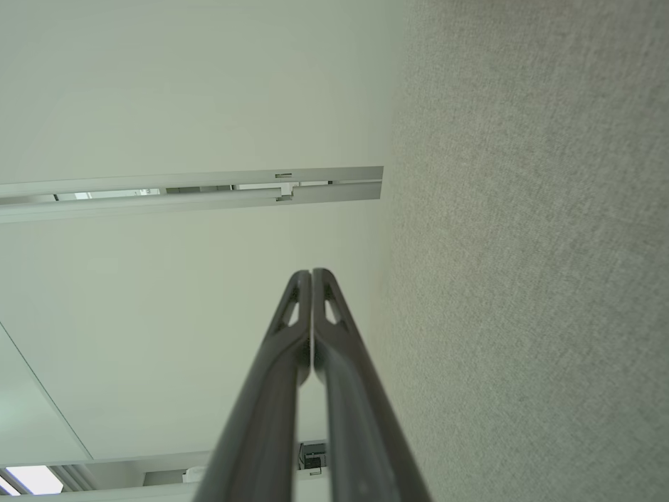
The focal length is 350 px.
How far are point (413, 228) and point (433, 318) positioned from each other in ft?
0.281

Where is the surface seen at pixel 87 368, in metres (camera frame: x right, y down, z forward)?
(-0.733, 0.350, 0.964)

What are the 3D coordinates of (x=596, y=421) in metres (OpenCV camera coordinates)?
(0.112, 0.073, 0.157)

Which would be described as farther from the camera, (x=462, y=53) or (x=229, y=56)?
(x=229, y=56)

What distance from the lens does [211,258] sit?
0.831 meters

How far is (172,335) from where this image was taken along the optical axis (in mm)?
943

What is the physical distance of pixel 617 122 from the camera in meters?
0.141

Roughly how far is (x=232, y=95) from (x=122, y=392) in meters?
0.959

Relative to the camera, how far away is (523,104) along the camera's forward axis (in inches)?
7.42

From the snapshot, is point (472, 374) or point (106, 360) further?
point (106, 360)

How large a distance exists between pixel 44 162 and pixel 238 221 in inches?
16.52

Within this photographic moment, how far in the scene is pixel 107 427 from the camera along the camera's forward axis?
3.661 ft

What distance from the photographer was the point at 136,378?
1.012m

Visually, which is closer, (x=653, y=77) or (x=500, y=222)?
(x=653, y=77)

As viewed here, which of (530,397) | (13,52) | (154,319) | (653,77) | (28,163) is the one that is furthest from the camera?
(154,319)

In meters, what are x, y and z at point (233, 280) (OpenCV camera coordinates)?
(-0.258, 0.074, 0.870)

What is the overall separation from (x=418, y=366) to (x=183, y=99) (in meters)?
0.623

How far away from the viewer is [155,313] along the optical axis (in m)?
0.895

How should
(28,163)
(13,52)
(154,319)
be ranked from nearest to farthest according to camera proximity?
(13,52), (28,163), (154,319)

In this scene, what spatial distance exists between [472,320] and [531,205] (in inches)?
3.55

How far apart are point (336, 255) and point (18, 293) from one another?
2.686 feet

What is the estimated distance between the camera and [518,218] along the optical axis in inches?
7.75

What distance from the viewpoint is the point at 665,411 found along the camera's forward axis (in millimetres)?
131
